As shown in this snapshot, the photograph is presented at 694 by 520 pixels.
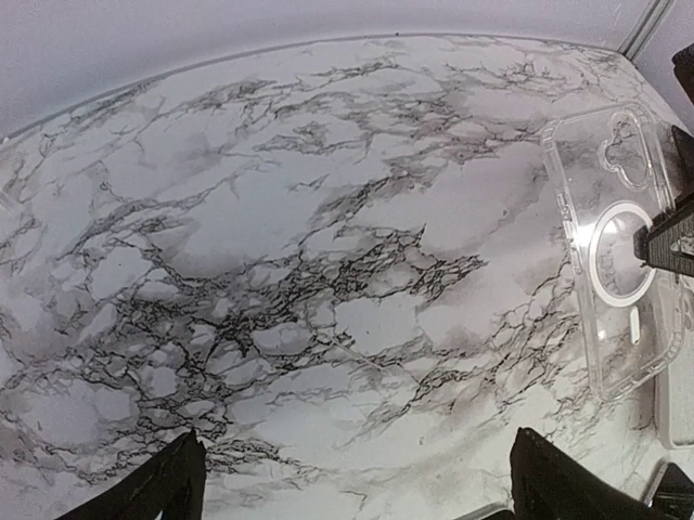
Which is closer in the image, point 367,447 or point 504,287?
point 367,447

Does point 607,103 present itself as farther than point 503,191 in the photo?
Yes

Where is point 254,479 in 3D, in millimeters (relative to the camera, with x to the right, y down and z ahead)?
(-63, 135, 200)

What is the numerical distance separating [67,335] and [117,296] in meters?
0.056

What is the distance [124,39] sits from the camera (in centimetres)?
30.9

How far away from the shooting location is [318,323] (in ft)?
0.810

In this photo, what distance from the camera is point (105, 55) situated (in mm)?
315

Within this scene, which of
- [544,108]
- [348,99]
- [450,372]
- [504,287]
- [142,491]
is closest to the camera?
[142,491]

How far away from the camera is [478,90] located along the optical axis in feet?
1.217

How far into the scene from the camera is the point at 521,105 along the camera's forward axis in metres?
0.369

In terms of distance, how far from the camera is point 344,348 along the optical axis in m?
0.241

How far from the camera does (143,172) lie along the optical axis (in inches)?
11.42

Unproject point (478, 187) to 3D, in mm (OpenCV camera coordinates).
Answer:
(111, -71, 308)

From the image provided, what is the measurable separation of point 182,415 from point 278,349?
0.081 metres

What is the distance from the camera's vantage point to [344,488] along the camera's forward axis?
0.203 m

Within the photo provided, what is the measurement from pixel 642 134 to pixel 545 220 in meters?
0.166

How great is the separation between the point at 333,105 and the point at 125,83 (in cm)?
26.3

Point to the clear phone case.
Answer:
[618, 250]
